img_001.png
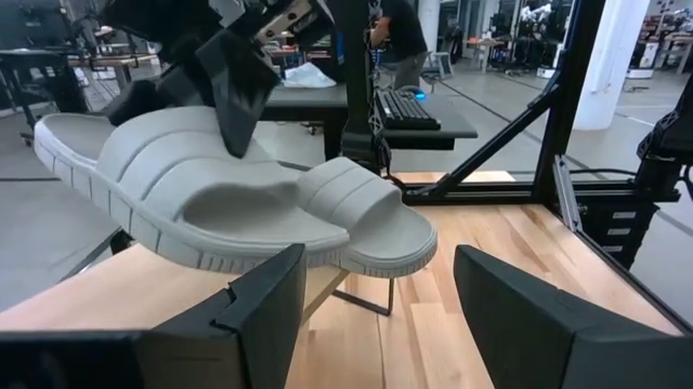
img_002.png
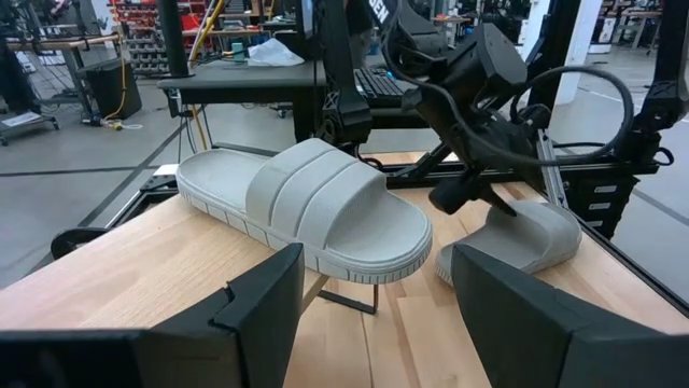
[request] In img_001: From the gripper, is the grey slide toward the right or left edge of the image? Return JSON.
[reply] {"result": "left"}
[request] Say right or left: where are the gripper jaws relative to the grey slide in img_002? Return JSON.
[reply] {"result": "left"}
